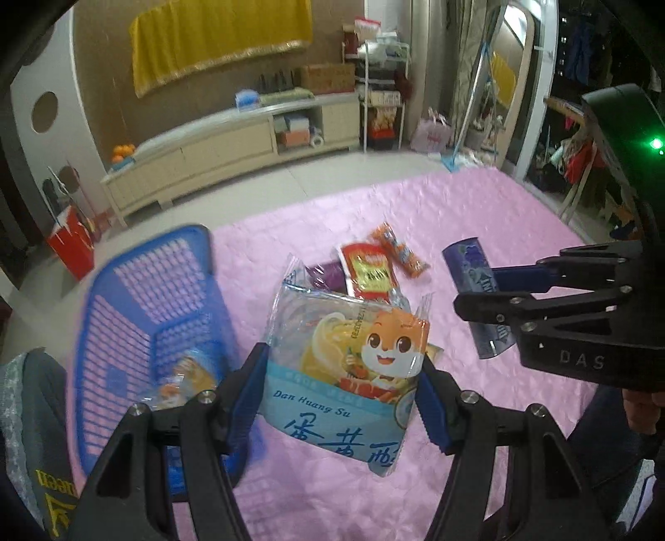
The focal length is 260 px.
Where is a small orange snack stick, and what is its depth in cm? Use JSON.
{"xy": [412, 264], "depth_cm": 35.2}
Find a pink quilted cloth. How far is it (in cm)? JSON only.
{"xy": [296, 489], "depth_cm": 18.8}
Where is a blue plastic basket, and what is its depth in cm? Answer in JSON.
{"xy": [156, 303], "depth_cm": 28.2}
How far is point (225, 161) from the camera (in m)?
1.297
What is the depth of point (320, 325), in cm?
10.0
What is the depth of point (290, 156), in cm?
146.9
